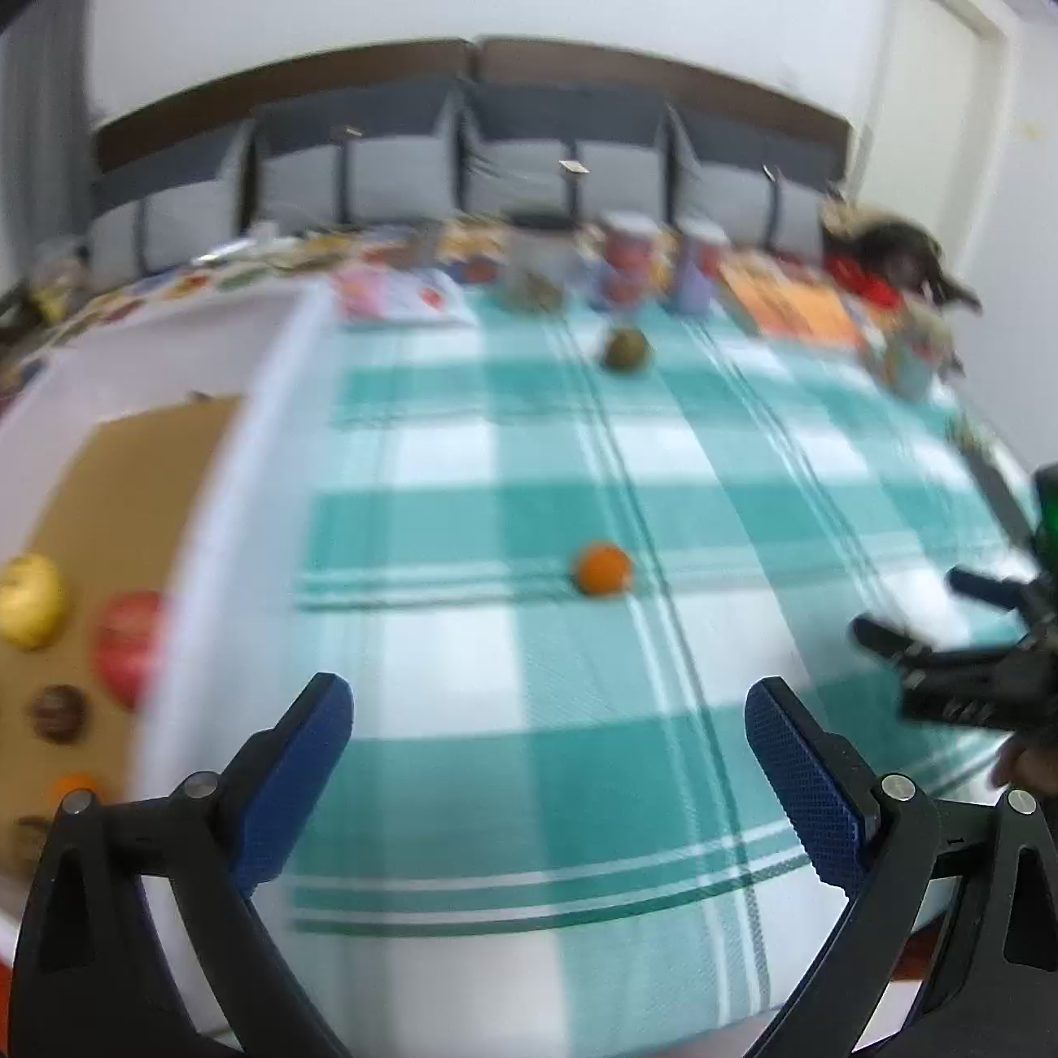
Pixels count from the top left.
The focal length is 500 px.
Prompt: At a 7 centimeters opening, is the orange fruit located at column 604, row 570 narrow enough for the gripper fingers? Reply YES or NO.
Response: YES

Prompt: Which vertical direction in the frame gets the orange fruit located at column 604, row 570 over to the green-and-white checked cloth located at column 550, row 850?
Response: down

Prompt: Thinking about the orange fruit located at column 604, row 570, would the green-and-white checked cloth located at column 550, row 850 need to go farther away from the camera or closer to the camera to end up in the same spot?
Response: farther

